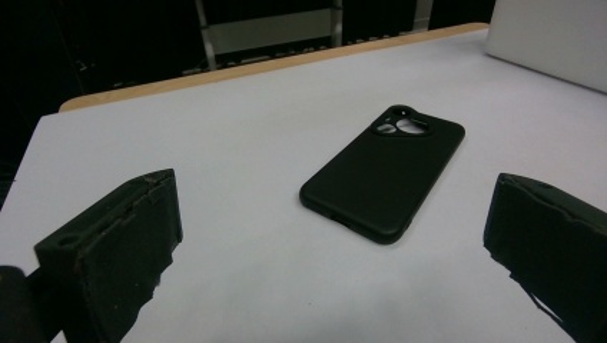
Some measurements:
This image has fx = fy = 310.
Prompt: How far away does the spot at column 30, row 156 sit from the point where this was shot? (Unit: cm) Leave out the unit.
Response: 28.1

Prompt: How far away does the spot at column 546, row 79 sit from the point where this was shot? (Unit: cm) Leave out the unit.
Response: 38.0

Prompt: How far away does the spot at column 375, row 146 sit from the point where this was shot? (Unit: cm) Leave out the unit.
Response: 25.9

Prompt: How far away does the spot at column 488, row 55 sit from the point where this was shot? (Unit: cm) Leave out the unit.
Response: 44.8

